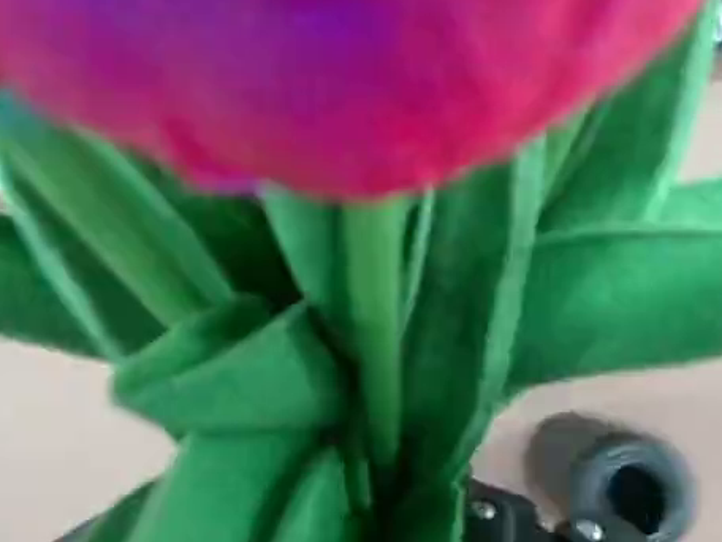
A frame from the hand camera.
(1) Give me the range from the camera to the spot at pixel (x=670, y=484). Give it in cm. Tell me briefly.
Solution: Looks like 43.9 centimeters.
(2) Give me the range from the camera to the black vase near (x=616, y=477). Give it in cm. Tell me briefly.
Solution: Looks like 46.2 centimeters.
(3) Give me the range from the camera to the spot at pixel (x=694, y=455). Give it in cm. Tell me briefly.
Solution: Looks like 62.1 centimeters.
